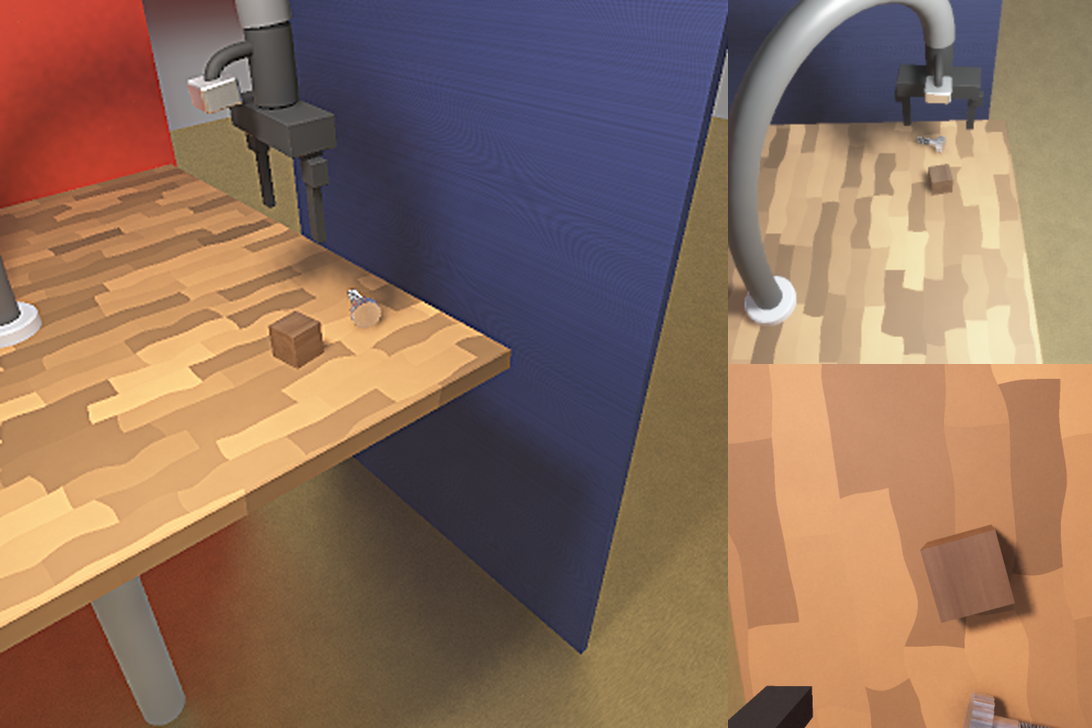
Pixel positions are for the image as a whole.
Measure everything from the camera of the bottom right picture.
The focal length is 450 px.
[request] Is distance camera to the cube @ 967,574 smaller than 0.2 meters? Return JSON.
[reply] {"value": false}
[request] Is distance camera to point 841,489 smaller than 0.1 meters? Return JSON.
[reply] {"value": false}
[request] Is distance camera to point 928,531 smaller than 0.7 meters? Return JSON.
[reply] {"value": true}
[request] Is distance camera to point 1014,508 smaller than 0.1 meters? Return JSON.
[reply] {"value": false}
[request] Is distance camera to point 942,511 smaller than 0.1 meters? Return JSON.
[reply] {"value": false}
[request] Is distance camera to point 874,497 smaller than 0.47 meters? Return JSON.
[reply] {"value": true}
